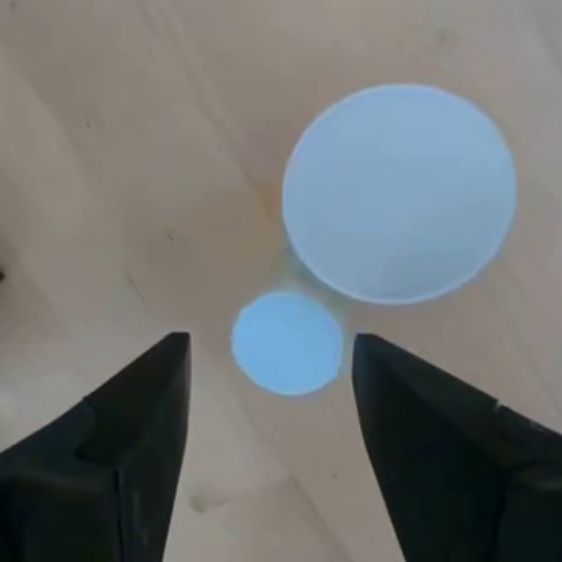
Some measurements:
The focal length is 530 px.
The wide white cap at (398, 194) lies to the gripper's right.
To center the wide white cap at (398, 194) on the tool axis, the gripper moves 2 cm right and 3 cm up.
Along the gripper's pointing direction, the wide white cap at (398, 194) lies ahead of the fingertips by 1 cm.
